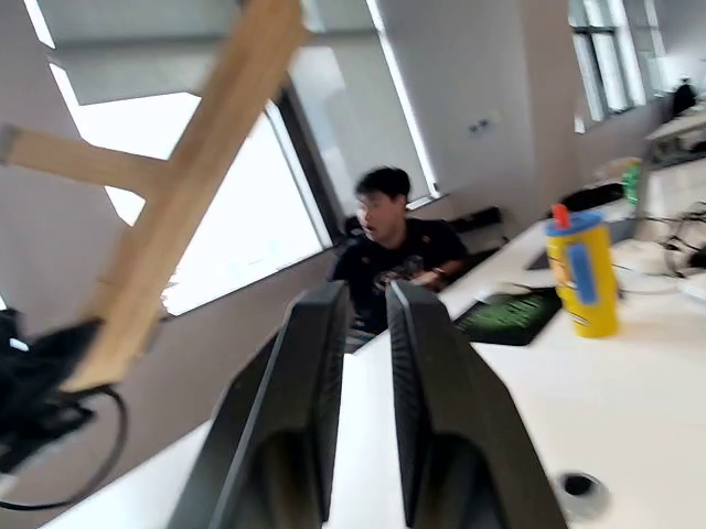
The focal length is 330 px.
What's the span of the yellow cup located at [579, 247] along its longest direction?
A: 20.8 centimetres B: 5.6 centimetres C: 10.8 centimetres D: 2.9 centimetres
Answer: A
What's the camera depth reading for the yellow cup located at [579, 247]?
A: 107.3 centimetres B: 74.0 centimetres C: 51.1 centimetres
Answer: C
